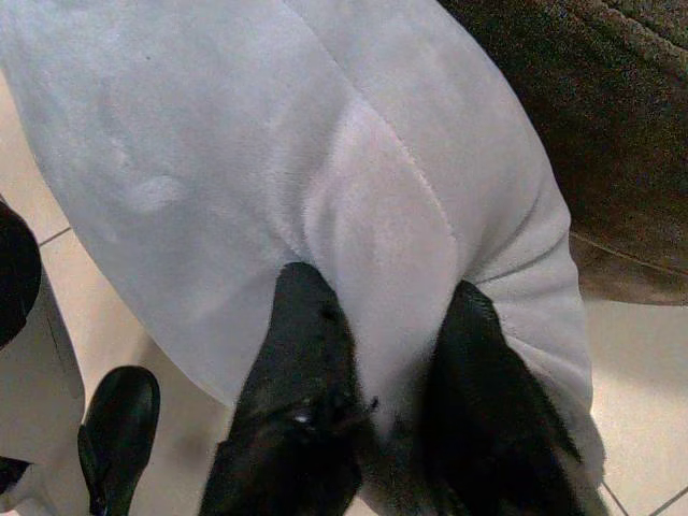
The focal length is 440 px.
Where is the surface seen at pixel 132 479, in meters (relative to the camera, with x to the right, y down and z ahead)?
(-0.239, 0.255, 0.489)

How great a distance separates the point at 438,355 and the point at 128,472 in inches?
21.23

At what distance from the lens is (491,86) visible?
89 mm

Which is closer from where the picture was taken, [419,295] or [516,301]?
[419,295]

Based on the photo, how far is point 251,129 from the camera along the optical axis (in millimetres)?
84

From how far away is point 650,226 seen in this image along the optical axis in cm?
19.2

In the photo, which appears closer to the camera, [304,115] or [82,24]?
[304,115]

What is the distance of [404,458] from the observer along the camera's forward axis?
66mm

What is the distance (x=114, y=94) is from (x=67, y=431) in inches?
12.48

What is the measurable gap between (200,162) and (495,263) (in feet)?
0.234

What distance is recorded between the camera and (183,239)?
0.114 m

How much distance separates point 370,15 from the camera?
0.261 feet

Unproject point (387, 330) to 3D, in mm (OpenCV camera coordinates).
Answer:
(6, 12, 66)

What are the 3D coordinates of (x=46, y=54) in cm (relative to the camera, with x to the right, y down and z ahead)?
(-7.8, -5.2, 11.3)

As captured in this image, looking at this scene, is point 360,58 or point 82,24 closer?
point 360,58

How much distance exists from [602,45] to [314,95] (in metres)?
0.102

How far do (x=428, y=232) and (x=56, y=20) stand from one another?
0.108 meters

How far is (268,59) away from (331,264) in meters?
0.039

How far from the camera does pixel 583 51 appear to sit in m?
0.131

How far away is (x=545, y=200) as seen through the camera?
11.6 centimetres

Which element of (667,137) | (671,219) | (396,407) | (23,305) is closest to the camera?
(396,407)

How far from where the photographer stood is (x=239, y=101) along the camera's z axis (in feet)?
0.273

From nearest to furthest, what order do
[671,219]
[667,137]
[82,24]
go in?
[82,24] < [667,137] < [671,219]
